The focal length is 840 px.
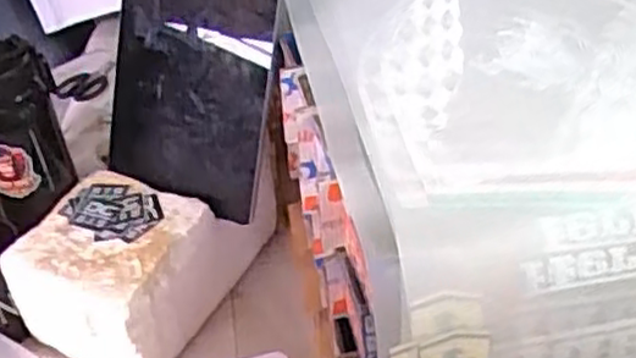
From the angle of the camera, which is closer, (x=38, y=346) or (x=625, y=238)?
(x=625, y=238)

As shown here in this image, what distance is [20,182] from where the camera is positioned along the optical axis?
2.466ft

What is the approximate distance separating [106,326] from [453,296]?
0.331 meters

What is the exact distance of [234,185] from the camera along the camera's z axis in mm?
773

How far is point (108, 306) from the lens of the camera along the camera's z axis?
69.0cm

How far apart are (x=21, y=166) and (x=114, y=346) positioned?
178 mm

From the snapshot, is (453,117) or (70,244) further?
(70,244)

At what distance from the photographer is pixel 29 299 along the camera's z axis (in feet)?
2.449

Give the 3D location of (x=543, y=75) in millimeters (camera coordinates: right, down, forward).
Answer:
(171, -79, 636)

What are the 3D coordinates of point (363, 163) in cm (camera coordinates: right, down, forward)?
(3.1, -1.1, 57.2)

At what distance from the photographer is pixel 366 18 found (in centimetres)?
74.0

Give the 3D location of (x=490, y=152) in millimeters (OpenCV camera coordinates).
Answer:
(116, -18, 570)

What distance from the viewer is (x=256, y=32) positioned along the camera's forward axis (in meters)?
0.740

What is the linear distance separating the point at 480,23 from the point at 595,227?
0.244m

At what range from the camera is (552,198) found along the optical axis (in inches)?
21.00

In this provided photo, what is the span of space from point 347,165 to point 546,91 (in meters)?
0.164

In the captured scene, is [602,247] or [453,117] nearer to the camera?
[602,247]

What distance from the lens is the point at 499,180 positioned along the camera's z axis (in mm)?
549

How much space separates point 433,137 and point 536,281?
12.6 cm

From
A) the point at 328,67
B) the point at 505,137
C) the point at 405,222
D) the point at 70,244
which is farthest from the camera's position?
the point at 70,244

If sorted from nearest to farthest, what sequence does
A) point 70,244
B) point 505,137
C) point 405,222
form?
1. point 405,222
2. point 505,137
3. point 70,244

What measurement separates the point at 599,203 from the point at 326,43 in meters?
0.258

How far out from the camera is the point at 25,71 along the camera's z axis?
731 mm
